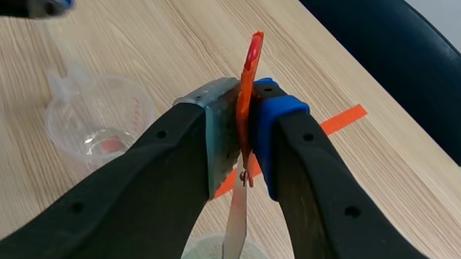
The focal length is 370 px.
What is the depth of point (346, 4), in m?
0.66
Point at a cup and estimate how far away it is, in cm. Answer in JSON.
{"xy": [96, 116], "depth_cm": 41.7}
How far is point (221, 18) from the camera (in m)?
0.60
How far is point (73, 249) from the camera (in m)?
0.05
